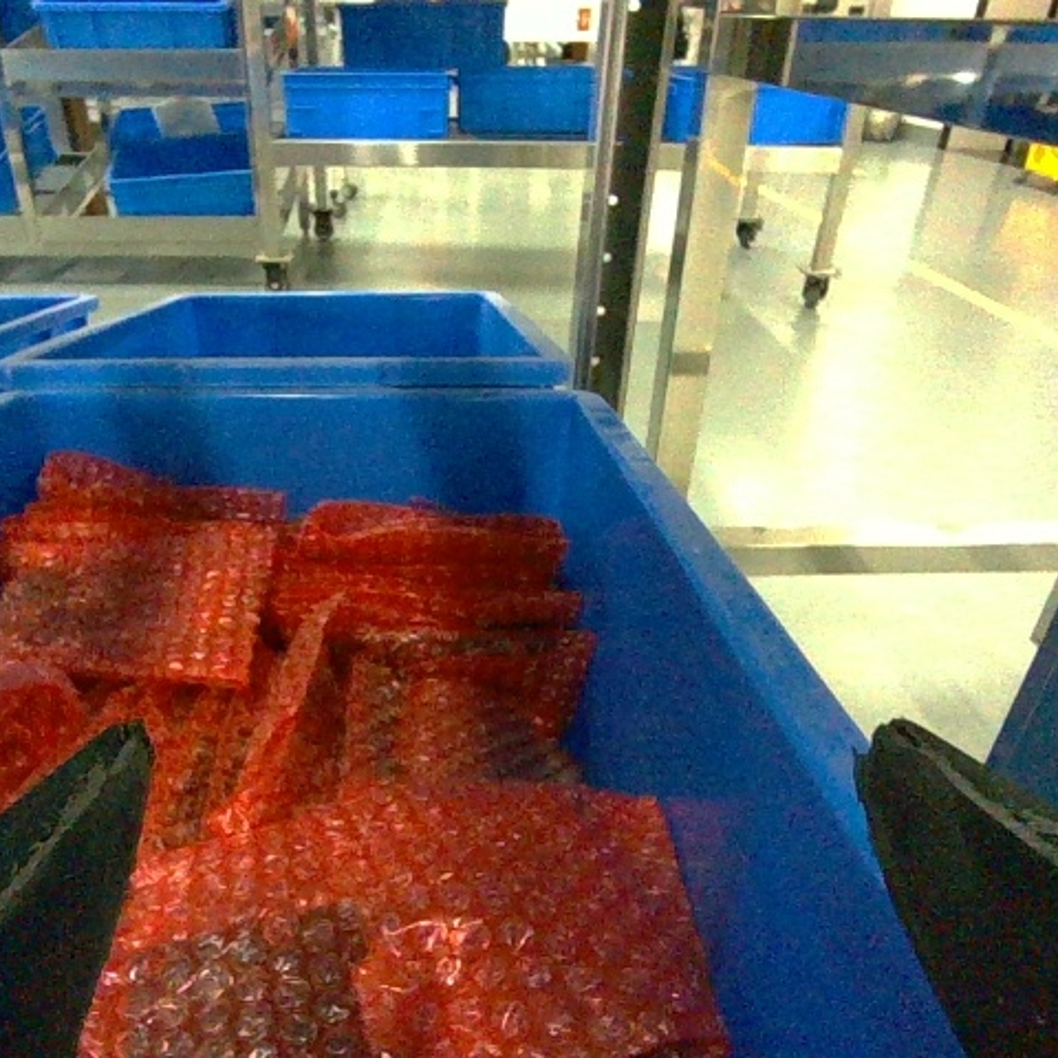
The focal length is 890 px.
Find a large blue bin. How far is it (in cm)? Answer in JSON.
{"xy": [199, 340], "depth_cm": 93.4}
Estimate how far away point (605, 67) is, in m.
0.685
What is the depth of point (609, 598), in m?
0.383
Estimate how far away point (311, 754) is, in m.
0.324
